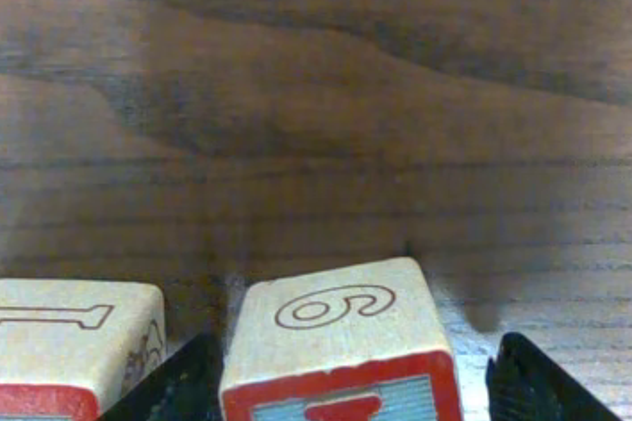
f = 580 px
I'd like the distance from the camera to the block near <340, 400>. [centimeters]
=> 7.0 cm.
